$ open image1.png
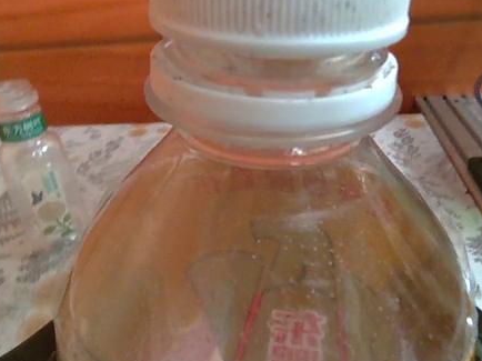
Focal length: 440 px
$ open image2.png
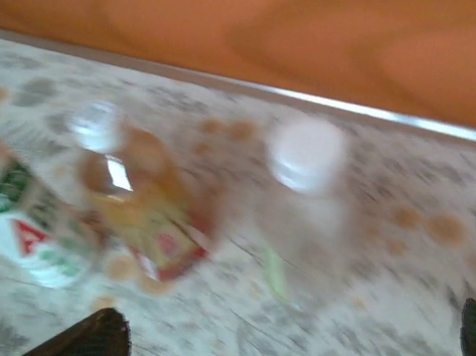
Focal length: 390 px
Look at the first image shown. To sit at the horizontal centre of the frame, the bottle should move right.
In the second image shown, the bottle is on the left.
